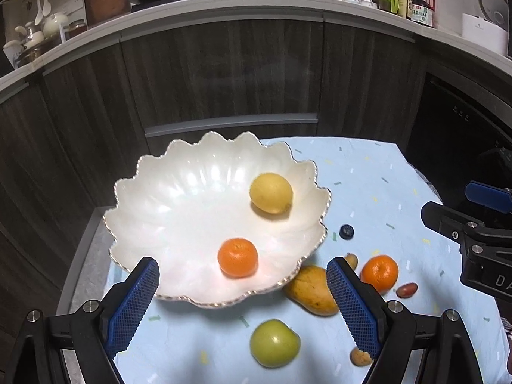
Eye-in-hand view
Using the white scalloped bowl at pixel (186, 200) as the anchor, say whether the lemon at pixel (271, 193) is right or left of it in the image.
right
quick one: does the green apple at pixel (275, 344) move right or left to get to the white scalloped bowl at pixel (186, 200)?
left
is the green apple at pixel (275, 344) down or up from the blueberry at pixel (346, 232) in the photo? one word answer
down
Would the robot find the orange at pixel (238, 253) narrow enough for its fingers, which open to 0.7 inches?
no
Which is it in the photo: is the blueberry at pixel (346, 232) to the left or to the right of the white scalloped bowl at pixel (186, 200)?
right
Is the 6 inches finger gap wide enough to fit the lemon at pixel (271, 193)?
yes
